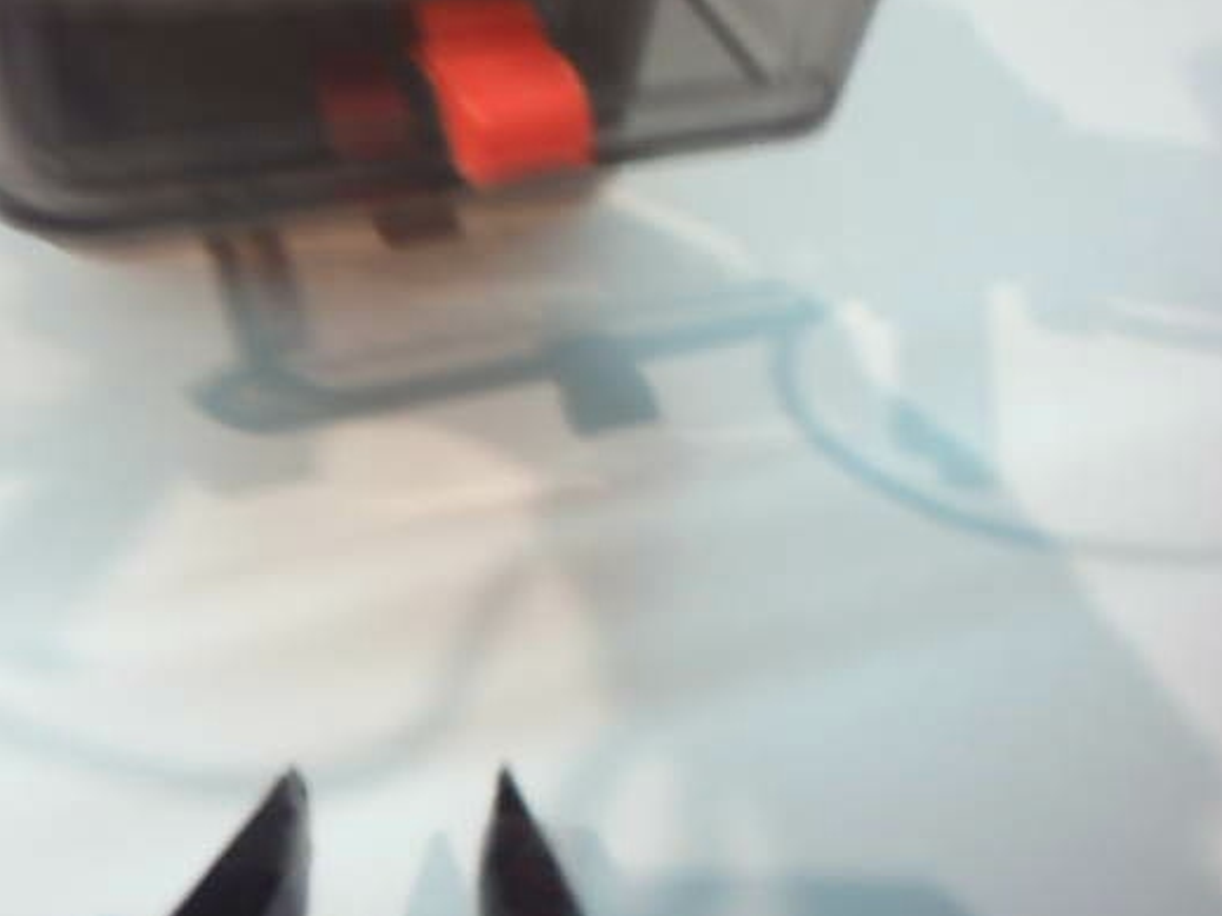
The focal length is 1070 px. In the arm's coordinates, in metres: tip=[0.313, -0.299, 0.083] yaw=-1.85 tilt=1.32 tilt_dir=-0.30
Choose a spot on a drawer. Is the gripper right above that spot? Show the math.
Drawer: pixel (415, 34)
Going straight down, the gripper lands: below the picture
Offset right in the picture ≈ -0.006 m
Offset up in the picture ≈ 0.094 m
Picture right, in the arm's axes = (cos(yaw), sin(yaw)) = (cos(-1.85), sin(-1.85)) = (-0.276, -0.961)
Picture up, in the arm's axes = (-sin(yaw), cos(yaw)) = (0.961, -0.276)
Move = offset right × picture right + offset up × picture up = -0.006 × (-0.276, -0.961) + 0.094 × (0.961, -0.276) = (0.092, -0.020) m
Target = tip + move = (0.313, -0.299) + (0.092, -0.020) = (0.405, -0.319) m
Distance to move = √(0.092² + (-0.020)²) = 0.094 m
Lined up (within 0.02 m)? 0.094 ≥ 0.02, so no
